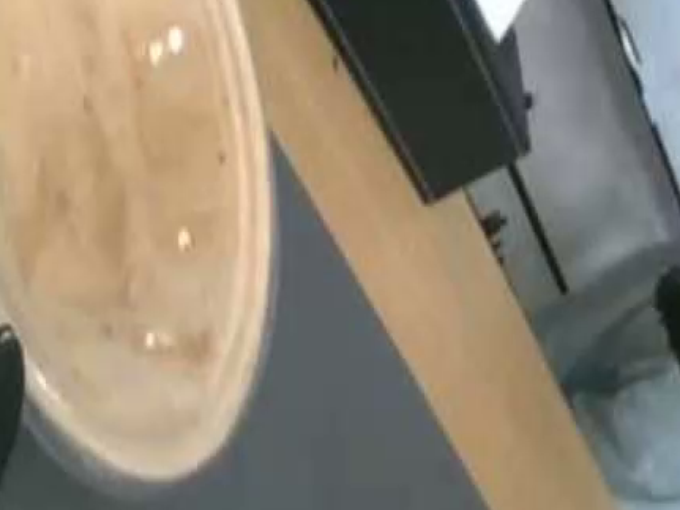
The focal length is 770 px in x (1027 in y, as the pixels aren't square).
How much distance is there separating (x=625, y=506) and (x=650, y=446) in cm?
8.7

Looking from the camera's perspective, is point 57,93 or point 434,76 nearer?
point 57,93

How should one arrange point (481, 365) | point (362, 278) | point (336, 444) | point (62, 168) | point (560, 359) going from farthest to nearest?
1. point (560, 359)
2. point (481, 365)
3. point (362, 278)
4. point (336, 444)
5. point (62, 168)

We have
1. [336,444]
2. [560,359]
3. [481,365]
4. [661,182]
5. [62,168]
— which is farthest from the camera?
[661,182]

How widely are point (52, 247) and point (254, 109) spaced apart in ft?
0.278

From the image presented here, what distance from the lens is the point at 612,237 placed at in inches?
121.89

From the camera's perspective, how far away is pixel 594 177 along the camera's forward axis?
3009 millimetres

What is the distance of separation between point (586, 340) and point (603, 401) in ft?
0.279

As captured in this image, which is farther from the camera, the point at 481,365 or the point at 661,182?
the point at 661,182

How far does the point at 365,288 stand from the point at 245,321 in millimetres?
246

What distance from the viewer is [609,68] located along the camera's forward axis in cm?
281.3

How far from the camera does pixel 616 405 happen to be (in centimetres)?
124.3

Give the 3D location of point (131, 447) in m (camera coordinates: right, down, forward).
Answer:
(-0.053, 0.037, 0.191)

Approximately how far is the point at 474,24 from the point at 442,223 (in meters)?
0.156

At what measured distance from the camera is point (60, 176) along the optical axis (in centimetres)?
24.8

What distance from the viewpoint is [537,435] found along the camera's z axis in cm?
74.7

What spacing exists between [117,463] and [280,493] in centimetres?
17.4

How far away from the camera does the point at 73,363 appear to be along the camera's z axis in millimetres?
195

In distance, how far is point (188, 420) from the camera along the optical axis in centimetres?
21.5

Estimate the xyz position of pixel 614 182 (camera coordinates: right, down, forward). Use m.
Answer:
(1.026, -0.205, 2.999)

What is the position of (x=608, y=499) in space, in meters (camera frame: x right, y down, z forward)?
(0.316, 0.219, 0.944)

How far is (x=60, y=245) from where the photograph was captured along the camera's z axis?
243 mm
